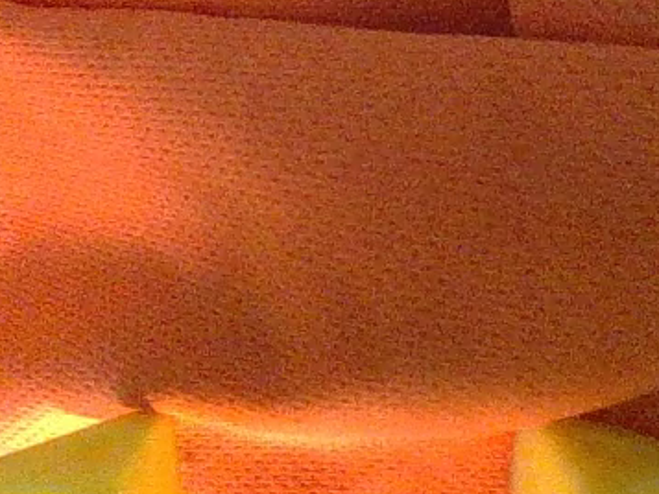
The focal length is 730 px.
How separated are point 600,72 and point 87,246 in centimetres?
6.5

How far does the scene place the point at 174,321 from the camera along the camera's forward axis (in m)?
0.089

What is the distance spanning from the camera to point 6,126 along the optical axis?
0.094 metres

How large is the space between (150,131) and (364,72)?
0.026 metres

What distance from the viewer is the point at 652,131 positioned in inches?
2.66

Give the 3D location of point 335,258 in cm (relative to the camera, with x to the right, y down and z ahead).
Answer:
(0.1, 0.1, 7.9)

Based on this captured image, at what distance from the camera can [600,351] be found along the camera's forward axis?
7.3 cm

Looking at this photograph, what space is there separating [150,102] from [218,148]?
1.0 cm

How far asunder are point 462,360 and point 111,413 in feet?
0.150

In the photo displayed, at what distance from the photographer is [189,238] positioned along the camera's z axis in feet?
0.284

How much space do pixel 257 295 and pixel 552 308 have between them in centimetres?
3.2

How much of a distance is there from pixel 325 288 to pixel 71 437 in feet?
0.111

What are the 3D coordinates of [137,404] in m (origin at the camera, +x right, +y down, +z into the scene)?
(-0.024, 0.020, 0.092)

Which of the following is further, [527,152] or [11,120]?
[11,120]

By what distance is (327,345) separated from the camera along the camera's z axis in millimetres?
81

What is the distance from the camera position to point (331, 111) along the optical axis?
77 mm

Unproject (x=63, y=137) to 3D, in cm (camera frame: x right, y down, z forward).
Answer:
(-3.4, -1.4, 9.1)

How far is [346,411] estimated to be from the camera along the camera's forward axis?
0.083m

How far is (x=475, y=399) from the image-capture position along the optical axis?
7.8cm
